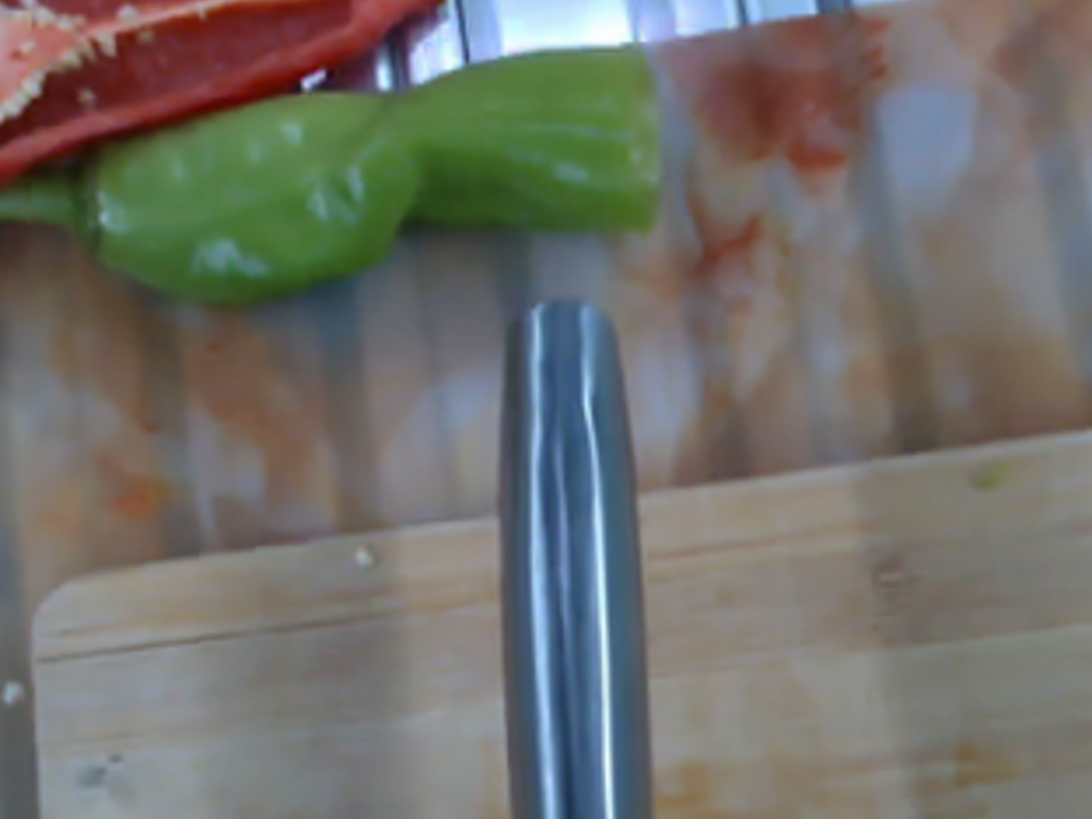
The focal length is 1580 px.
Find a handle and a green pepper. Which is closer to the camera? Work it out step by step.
Handle: pixel (579, 761), depth ~ 15.9 cm
Green pepper: pixel (246, 204), depth ~ 33.0 cm
Comparison: 15.9 < 33.0
Closer to the camera: handle
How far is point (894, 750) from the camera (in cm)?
30.6
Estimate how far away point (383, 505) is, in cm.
34.4
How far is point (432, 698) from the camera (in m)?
0.32
